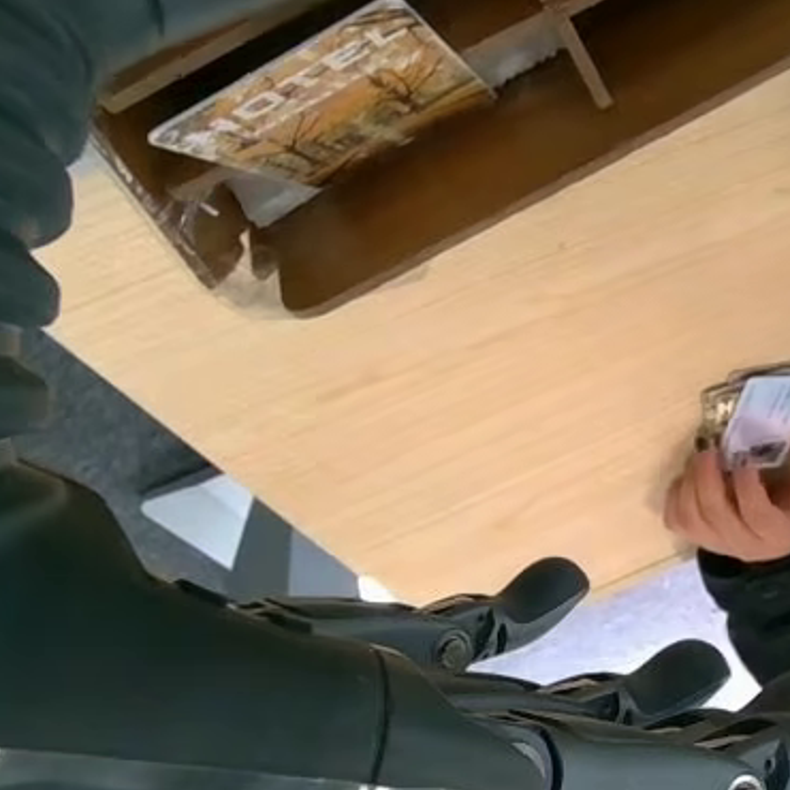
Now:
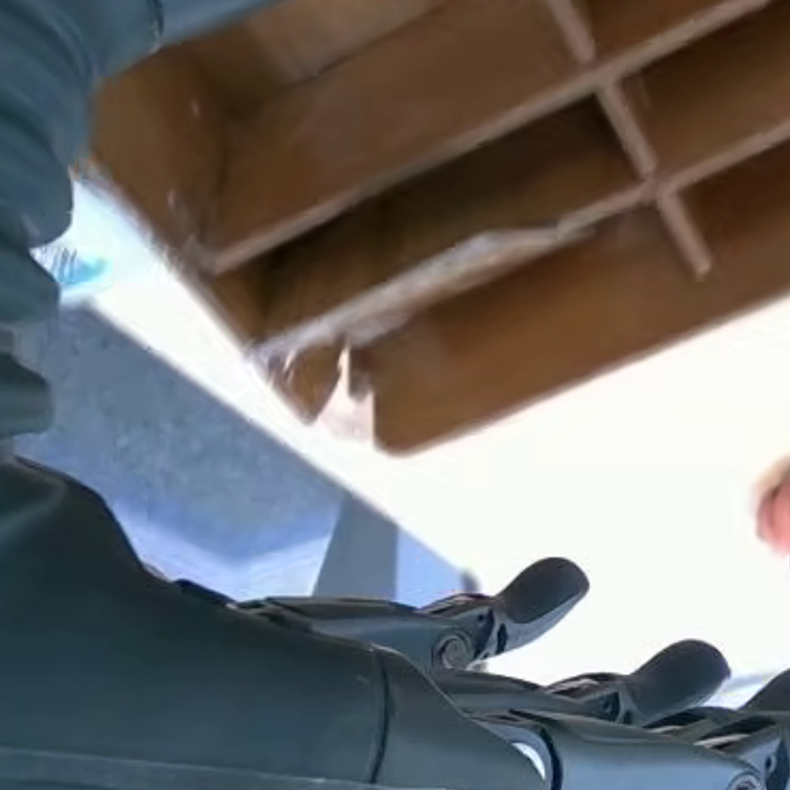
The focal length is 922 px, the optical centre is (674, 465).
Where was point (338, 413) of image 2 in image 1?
[242, 284]
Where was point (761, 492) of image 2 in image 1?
[663, 482]
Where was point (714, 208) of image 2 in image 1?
[613, 64]
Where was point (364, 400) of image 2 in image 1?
[268, 274]
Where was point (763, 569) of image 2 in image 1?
[673, 574]
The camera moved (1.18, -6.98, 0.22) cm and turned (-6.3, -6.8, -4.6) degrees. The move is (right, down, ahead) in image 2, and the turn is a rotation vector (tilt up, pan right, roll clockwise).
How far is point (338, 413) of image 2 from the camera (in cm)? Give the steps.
Same point in image 1: (242, 284)
Lens distortion: small
Without the rotation = (242, 284) rotated by (6.3, 6.8, 4.6) degrees = (378, 157)
Parallax in y = 157 - 413 = -256 px
Pixels from centre = 157 - 465 = -308 px
Depth = (focal length * move down - pixels from centre * move ahead) / parallax = (922 * (-6.98) - (-308) * 0.22) / (-256) = (-6435.56 - (-67.76)) / (-256) = -6367.8 / (-256) = 24.9 cm
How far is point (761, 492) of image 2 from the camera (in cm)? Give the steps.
Same point in image 1: (663, 482)
Lens distortion: small
Without the rotation = (663, 482) rotated by (6.3, 6.8, 4.6) degrees = (776, 384)
Parallax in y = 384 - 492 = -108 px
Pixels from centre = 384 - 465 = -81 px
Depth = (focal length * move down - pixels from centre * move ahead) / parallax = (922 * (-6.98) - (-81) * 0.22) / (-108) = (-6435.56 - (-17.82)) / (-108) = -6417.74 / (-108) = 59.4 cm
